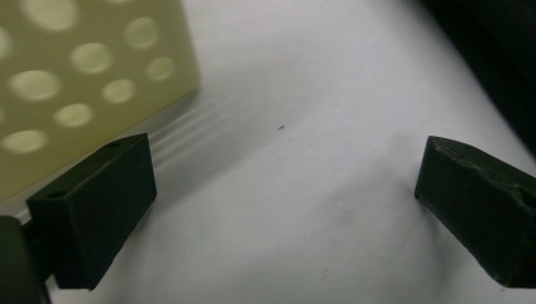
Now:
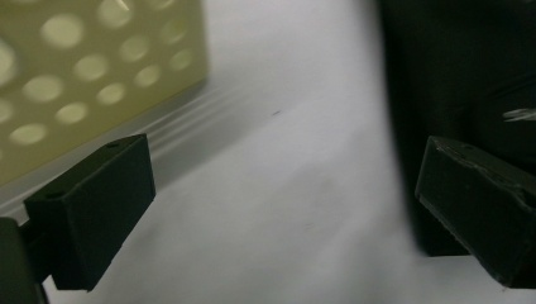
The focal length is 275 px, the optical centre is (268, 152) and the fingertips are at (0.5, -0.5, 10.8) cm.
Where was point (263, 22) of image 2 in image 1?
[264, 19]
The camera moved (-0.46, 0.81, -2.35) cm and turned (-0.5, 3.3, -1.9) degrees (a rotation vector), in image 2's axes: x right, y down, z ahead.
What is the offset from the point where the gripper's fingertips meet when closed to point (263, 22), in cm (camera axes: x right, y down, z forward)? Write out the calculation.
Same point in image 1: (264, 19)
Lens distortion: small
With the camera's turn undone = (264, 19) rotated by (0.5, -3.3, 1.9) degrees = (253, 15)
Parallax in x = 253 - 263 = -10 px
Pixels from centre = 253 - 268 = -15 px
Depth = (focal length * move right - pixels from centre * move ahead) / parallax = (275 * (-0.46) - (-15) * (-2.35)) / (-10) = (-126.5 - 35.25) / (-10) = -161.75 / (-10) = 16.2 cm
Right of the camera = (x - centre x) * depth / focal length = (263 - 268) * 16.2 / 275 = -0.3 cm
Down from the camera = (y - centre y) * depth / focal length = (22 - 152) * 16.2 / 275 = -7.7 cm
Offset = (right, down, depth) - fingertips = (-0.3, -7.7, 16.2) - (0.5, -0.5, 10.8) = (-0.8, -7.2, 5.4) cm
If I closed now, would that point be between the fingertips? no
